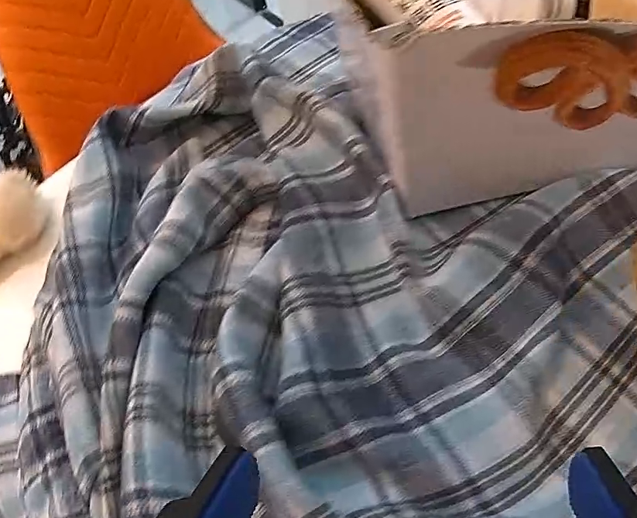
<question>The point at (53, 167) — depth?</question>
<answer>806 mm.</answer>
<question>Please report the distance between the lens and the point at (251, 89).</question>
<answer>261 mm.</answer>
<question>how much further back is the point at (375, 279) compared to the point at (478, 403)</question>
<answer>40 mm.</answer>
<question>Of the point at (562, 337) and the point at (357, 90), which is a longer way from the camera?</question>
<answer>The point at (357, 90).</answer>
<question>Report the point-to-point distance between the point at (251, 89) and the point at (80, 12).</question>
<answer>793 mm.</answer>
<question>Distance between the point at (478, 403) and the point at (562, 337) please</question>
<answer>45 mm.</answer>
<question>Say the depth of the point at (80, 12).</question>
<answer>775 mm.</answer>
